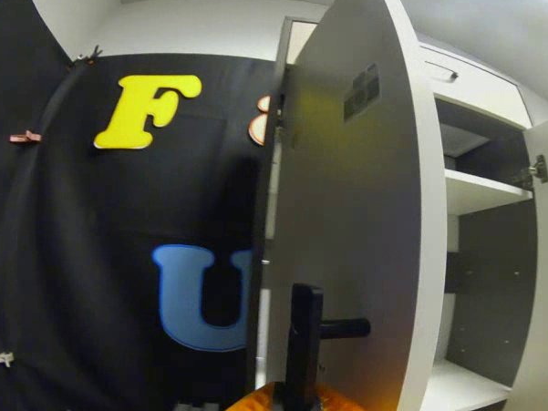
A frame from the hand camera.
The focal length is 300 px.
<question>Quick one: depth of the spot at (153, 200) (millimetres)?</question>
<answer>659 millimetres</answer>
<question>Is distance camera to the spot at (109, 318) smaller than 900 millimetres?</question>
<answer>yep</answer>
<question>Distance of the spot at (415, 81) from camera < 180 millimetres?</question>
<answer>yep</answer>
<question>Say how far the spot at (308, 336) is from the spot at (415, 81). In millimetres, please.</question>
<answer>138 millimetres</answer>
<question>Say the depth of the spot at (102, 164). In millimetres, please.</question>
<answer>659 millimetres</answer>
